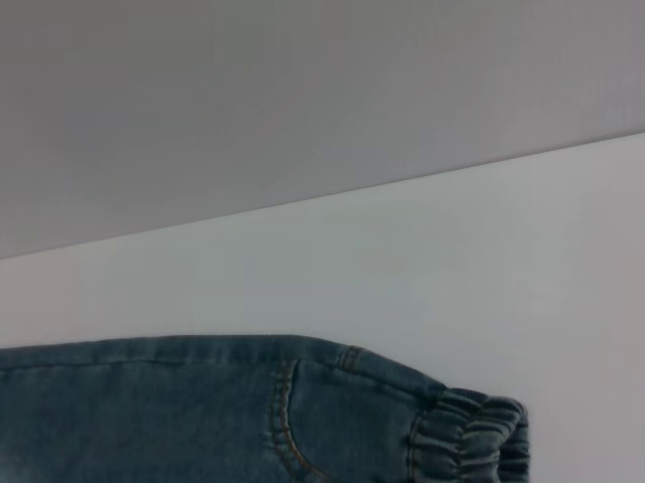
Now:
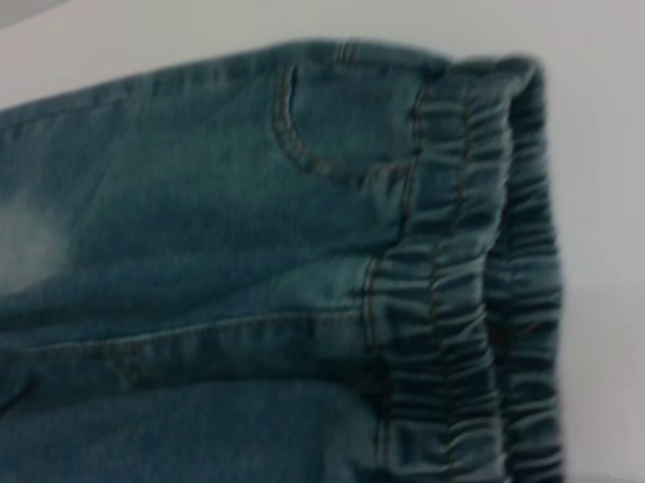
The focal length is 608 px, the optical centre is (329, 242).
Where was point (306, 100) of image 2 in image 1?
[305, 400]
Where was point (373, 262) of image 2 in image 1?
out of view
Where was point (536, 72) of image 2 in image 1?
[521, 417]
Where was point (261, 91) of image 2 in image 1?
[261, 381]
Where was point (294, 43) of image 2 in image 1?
[298, 339]
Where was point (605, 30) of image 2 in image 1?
[582, 387]
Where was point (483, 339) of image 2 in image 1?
out of view
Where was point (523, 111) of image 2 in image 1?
[511, 458]
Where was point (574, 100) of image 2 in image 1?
[557, 453]
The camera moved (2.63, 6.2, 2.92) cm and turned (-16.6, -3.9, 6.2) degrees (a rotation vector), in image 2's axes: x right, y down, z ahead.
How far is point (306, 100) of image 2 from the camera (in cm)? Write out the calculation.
Same point in image 1: (305, 400)
Lens distortion: small
Without the rotation = (305, 400) rotated by (16.6, 3.9, -6.2) degrees = (354, 220)
Disparity in y = 220 − 100 = 120 px
Pixels from centre = 220 − 242 = -22 px
Depth = (focal length × move down − pixels from centre × move ahead) ÷ disparity = (608 × 6.2 − (-22) × 2.92) ÷ 120 = (3769.6 − (-64.24)) ÷ 120 = 3833.84 ÷ 120 = 31.9 cm
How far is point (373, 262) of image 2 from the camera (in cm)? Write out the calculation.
Same point in image 1: out of view, so can't triangulate
Depth ≈ 26.7 cm
